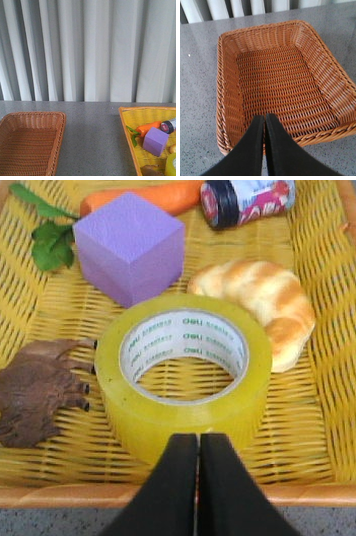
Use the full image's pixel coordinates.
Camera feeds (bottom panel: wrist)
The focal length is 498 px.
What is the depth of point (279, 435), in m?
0.321
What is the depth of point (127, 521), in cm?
7.7
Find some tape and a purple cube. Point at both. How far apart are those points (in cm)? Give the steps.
Tape: pixel (185, 374), depth ≈ 35.8 cm
Purple cube: pixel (128, 246), depth ≈ 36.3 cm
Difference across the image ≈ 10.2 cm
Depth difference = 36.3 - 35.8 = 0.5 cm
Total distance = sqrt(difference across the image^2 + depth difference^2) = sqrt(10.2^2 + 0.5^2) = 10.2 cm
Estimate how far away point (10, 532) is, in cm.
28.9
